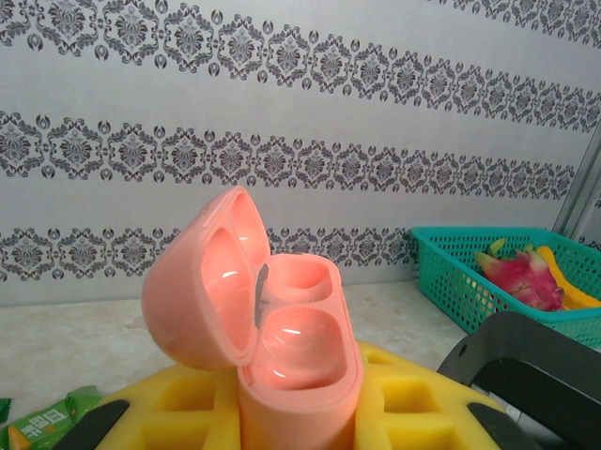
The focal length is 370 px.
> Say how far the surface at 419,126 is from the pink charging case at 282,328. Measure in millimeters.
The distance is about 554 mm.
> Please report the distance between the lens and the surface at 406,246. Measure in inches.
It's roughly 26 in from the lens.
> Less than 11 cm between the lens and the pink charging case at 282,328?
Yes.
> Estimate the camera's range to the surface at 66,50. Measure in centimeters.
Depth: 38 cm.
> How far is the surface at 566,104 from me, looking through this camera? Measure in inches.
25 in or so.
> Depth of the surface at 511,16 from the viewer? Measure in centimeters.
Somewhere near 54 cm.
